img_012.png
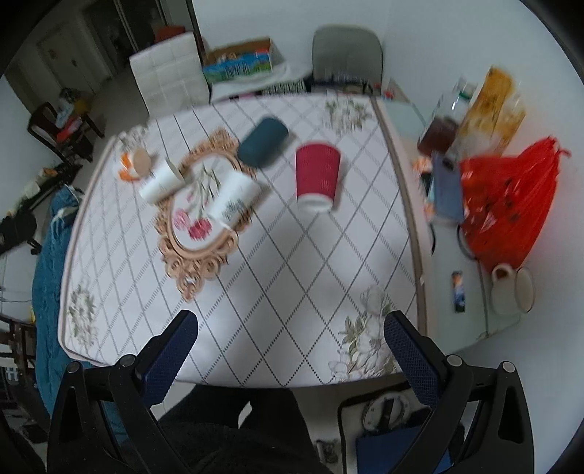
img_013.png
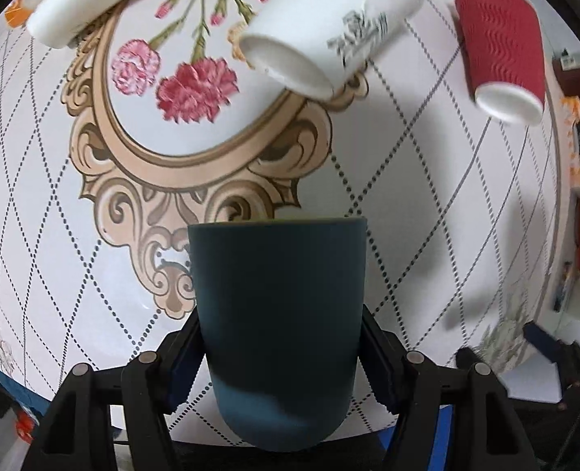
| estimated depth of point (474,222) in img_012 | 339 millimeters |
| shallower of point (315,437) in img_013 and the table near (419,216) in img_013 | point (315,437) in img_013 |
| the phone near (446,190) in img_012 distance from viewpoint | 336 millimeters |
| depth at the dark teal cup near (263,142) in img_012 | 397 millimeters |
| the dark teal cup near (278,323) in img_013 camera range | 71 millimeters |
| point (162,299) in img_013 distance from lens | 119 millimeters |
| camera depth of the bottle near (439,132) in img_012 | 371 millimeters |
